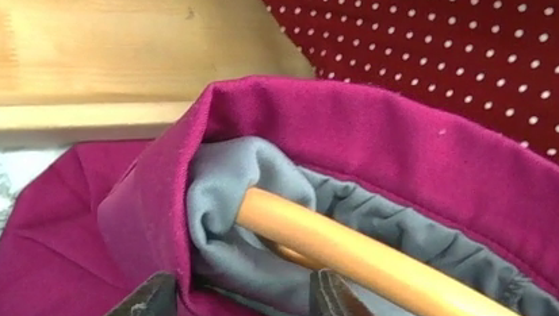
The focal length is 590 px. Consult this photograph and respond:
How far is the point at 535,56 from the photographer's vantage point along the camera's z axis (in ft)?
0.854

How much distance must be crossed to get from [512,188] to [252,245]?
0.266ft

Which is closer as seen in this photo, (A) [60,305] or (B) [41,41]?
(A) [60,305]

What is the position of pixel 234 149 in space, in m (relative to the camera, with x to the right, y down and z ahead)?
(-0.013, -0.002, 0.164)

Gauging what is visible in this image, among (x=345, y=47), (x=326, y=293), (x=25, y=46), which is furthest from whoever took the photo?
(x=25, y=46)

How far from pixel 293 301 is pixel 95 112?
10.35 inches

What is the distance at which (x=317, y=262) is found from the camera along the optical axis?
0.501 feet

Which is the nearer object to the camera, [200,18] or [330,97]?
[330,97]

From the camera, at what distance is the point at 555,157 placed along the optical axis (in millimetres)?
264

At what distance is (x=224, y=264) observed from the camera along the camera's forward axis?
15.5 centimetres

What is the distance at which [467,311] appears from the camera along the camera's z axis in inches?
5.44

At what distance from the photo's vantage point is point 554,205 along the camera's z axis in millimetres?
173

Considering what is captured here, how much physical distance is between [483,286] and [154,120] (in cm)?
27.7

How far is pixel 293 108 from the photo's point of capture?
17.2 centimetres

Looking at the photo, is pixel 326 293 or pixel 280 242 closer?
pixel 326 293

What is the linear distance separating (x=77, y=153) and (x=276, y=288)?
11.31 inches

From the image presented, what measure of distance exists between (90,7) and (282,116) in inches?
12.60

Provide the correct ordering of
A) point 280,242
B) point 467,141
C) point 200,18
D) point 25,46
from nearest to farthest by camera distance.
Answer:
point 280,242 < point 467,141 < point 25,46 < point 200,18

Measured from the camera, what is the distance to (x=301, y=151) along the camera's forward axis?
0.180m

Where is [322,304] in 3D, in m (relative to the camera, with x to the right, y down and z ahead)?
(0.009, 0.030, 0.116)

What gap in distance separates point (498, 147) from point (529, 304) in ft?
0.160

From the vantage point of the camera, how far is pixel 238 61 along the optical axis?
19.69 inches

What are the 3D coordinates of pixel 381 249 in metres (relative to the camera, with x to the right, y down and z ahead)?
(0.026, 0.023, 0.148)
